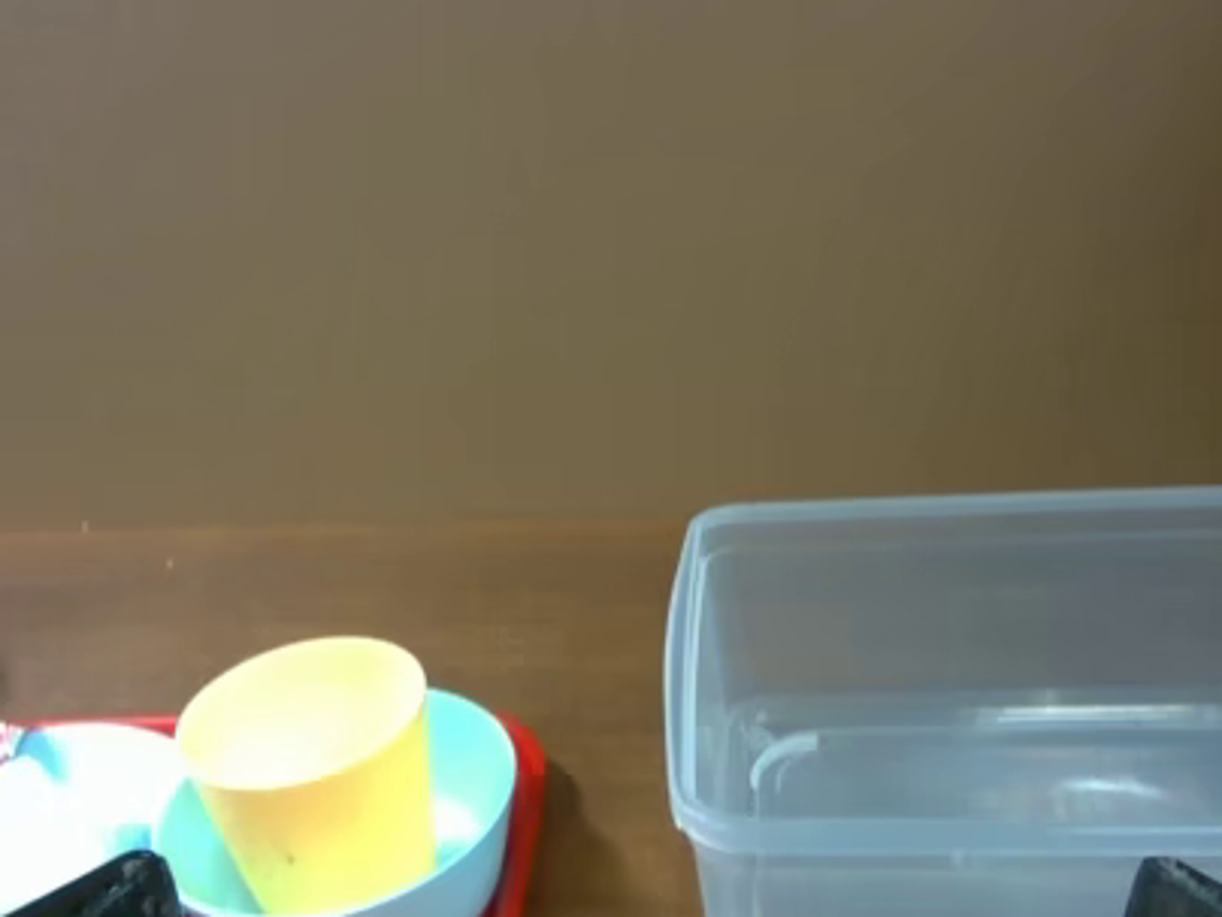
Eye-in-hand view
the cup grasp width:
0.06 metres
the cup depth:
0.31 metres
